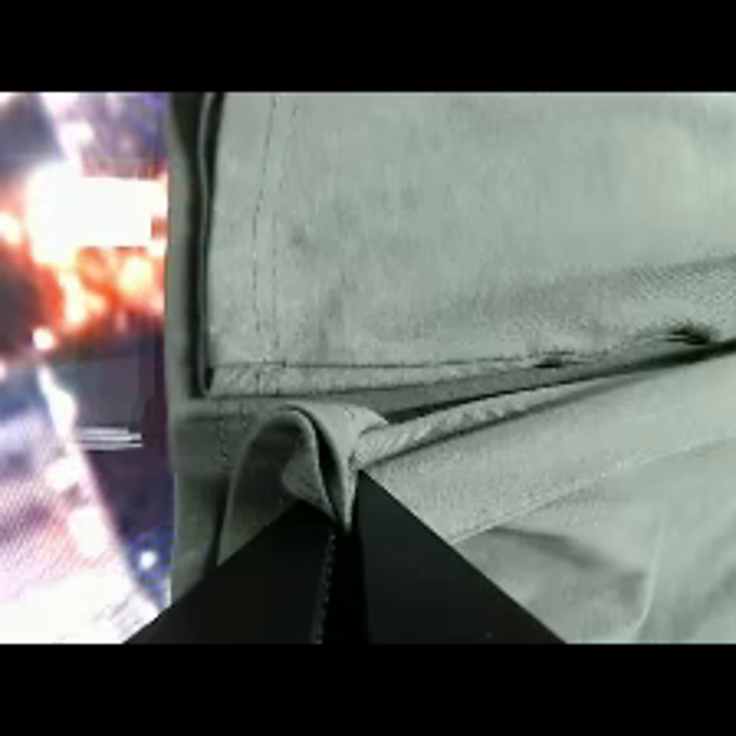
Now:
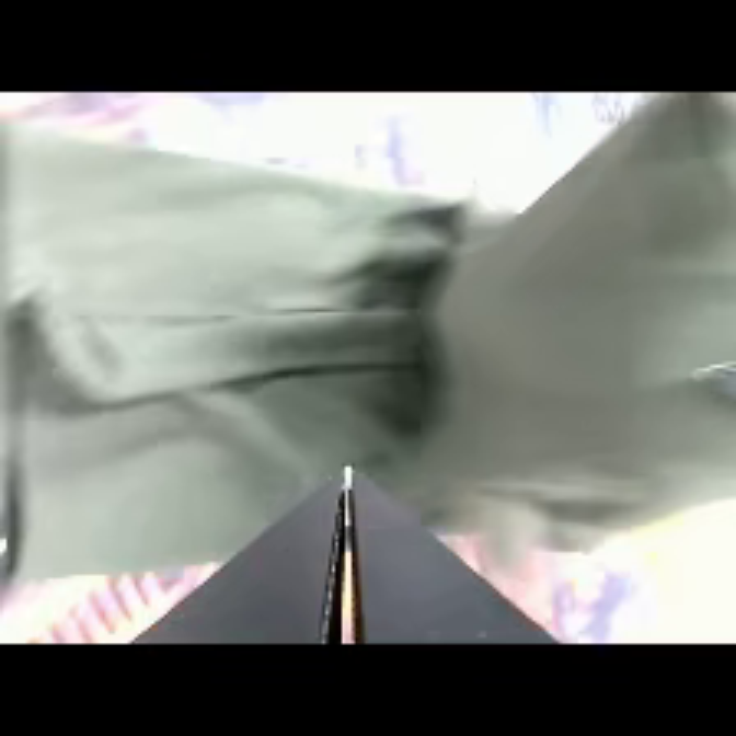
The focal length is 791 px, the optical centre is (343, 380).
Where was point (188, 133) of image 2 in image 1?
out of view
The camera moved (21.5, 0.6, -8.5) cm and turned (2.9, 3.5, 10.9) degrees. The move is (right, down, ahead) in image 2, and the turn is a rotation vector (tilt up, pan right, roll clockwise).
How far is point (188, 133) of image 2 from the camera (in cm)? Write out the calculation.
Match in image 1: out of view, so can't triangulate
Depth: about 40.6 cm
